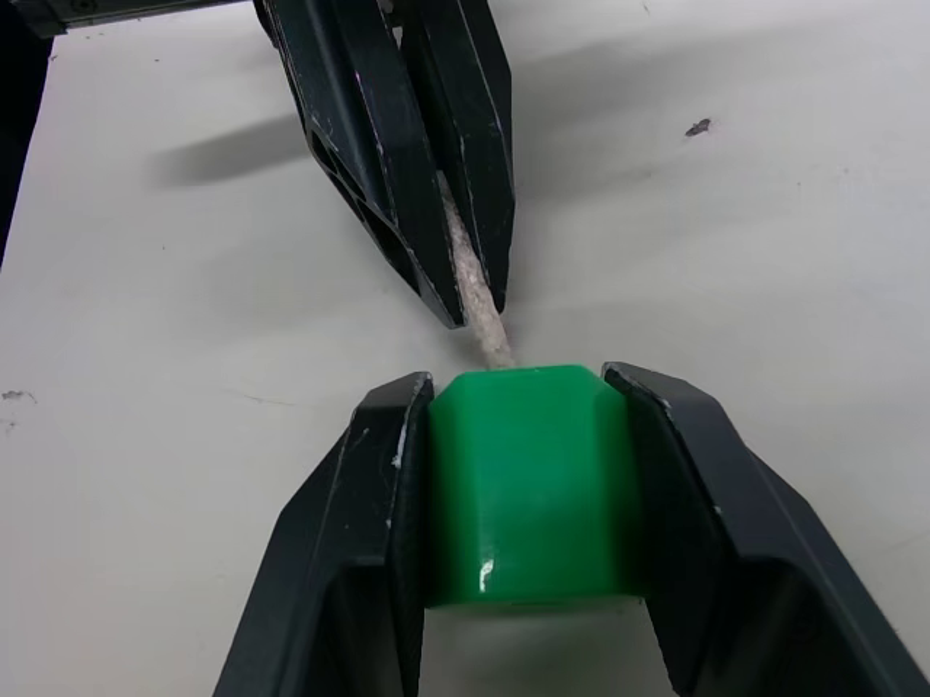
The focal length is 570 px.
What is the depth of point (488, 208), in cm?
10.1
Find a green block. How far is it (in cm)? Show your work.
Location: (534, 492)
Opposite edges: (530, 370), (535, 603)
Apparent size = sqrt((535 - 530)^2 + (603 - 370)^2) = 233 px
Physical size ≈ 3.1 cm
Distance from the camera = focal length * physical size / apparent size = 570 * 3.1 / 233 = 7.6 cm
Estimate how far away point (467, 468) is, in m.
0.073
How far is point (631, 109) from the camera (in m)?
0.148
